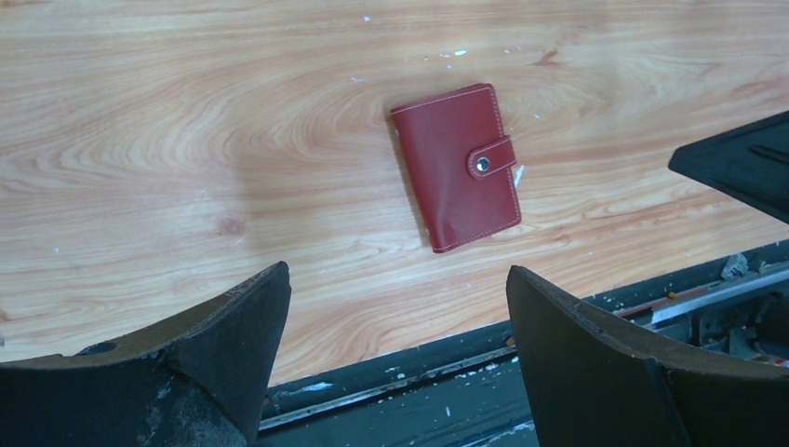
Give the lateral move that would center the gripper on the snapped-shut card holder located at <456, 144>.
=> Right by 3.8 centimetres
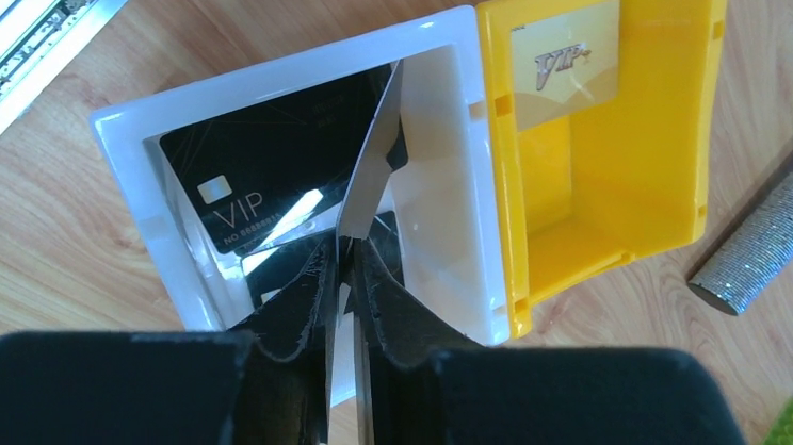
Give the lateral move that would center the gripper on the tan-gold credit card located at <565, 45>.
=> Right by 10.1 centimetres
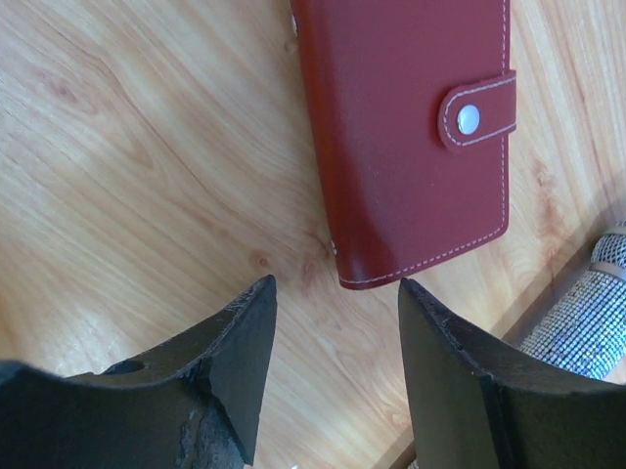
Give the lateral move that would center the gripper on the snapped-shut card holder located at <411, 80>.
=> Right by 2.3 centimetres
